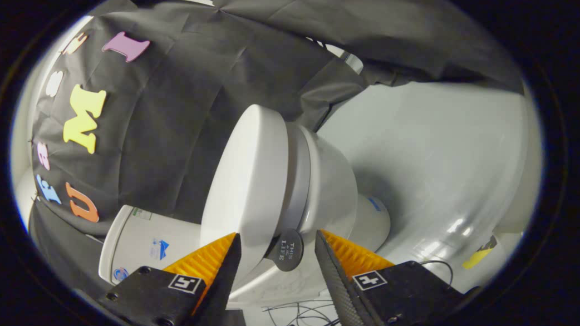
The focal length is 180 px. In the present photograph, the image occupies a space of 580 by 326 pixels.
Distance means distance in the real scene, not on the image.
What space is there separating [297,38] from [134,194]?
138.6 cm

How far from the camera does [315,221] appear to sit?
7.62 inches

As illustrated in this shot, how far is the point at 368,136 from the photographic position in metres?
0.67

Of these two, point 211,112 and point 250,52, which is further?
point 211,112

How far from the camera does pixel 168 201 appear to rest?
906 millimetres

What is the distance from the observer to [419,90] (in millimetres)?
482

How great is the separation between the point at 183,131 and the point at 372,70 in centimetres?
106.2

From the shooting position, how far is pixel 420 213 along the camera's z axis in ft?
1.19

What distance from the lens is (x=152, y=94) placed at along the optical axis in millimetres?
651

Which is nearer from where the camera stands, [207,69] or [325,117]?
[207,69]

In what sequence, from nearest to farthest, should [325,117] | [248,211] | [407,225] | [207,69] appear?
[248,211]
[407,225]
[207,69]
[325,117]

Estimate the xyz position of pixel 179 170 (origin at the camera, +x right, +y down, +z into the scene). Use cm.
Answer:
(-63.1, 5.0, 88.7)

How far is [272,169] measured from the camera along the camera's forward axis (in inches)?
7.29

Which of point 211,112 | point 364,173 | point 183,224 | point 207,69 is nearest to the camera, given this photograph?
point 183,224

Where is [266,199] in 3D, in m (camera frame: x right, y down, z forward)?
(-0.023, 0.042, 0.174)

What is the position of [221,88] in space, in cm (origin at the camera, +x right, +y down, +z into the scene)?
(-35.3, -45.1, 81.9)

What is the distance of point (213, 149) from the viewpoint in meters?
0.94

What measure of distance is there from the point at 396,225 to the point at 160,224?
73.2 cm

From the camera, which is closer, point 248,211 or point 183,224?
point 248,211

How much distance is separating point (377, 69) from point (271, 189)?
0.89 metres

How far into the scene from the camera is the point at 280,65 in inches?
31.94

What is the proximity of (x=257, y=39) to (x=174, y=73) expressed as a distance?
0.47 m

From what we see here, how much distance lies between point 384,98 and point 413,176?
42.1cm
